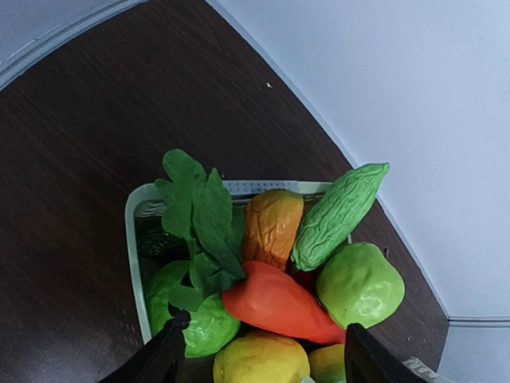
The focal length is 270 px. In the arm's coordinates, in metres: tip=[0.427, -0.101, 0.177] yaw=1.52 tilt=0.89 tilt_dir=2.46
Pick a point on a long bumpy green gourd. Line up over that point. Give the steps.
Long bumpy green gourd: pixel (347, 199)
Spot straight below the gripper: (187, 307)
Offset right in the picture ≈ 0.124 m
Offset up in the picture ≈ 0.083 m
Picture right, in the arm's axes = (cos(yaw), sin(yaw)) = (cos(1.52), sin(1.52)) = (0.051, 0.999)
Picture up, in the arm's axes = (-sin(yaw), cos(yaw)) = (-0.999, 0.051)
Move = offset right × picture right + offset up × picture up = 0.124 × (0.051, 0.999) + 0.083 × (-0.999, 0.051) = (-0.077, 0.128) m
Goal = tip + move = (0.427, -0.101) + (-0.077, 0.128) = (0.350, 0.027) m
Distance to move = √((-0.077)² + 0.128²) = 0.149 m
Lined up already (within 0.02 m)? 0.149 ≥ 0.02, so no
